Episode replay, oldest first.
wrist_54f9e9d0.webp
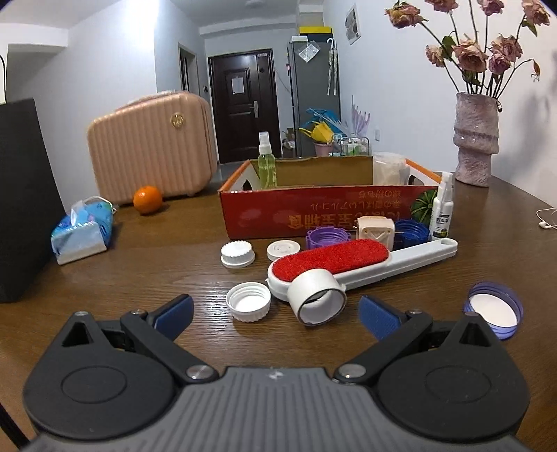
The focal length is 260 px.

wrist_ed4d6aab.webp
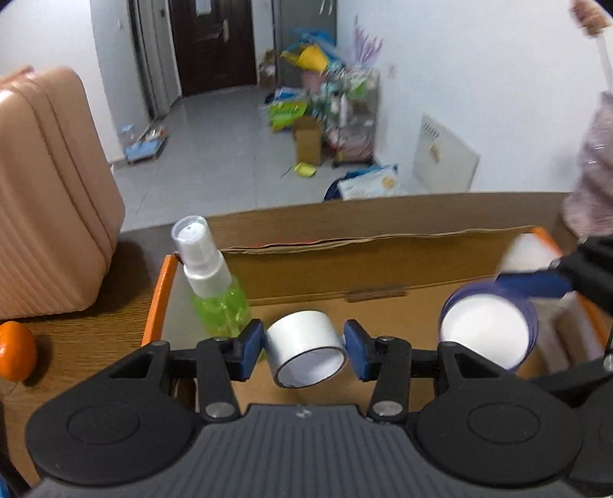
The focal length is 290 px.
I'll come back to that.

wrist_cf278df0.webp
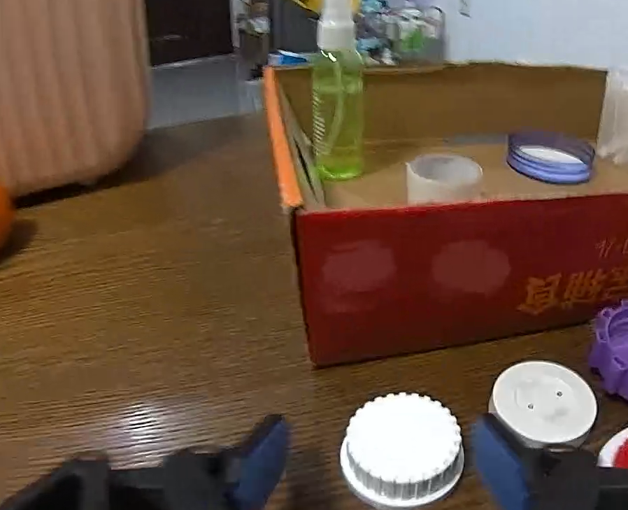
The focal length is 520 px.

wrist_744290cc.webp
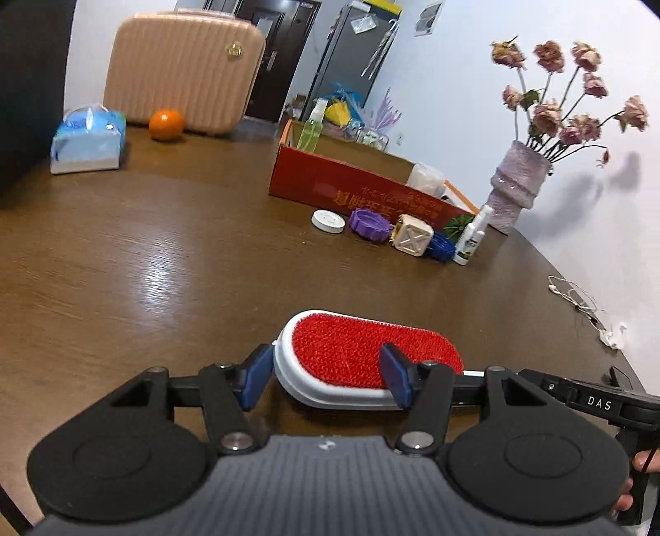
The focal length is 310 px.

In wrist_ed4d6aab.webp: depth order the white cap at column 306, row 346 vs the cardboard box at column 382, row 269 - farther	The cardboard box
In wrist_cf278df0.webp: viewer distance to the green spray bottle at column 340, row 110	33 centimetres
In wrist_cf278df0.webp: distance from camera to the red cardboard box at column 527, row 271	19 centimetres
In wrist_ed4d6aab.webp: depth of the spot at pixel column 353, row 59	177 centimetres
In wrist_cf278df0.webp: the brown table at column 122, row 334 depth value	23 centimetres
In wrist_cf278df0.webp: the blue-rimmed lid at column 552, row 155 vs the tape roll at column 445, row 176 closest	The tape roll
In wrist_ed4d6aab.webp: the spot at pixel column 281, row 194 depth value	169 centimetres
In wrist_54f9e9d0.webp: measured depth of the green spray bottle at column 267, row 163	48 centimetres
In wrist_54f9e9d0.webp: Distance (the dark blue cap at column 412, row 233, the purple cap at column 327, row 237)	11 centimetres
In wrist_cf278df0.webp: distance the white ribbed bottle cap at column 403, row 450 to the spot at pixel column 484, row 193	22 centimetres
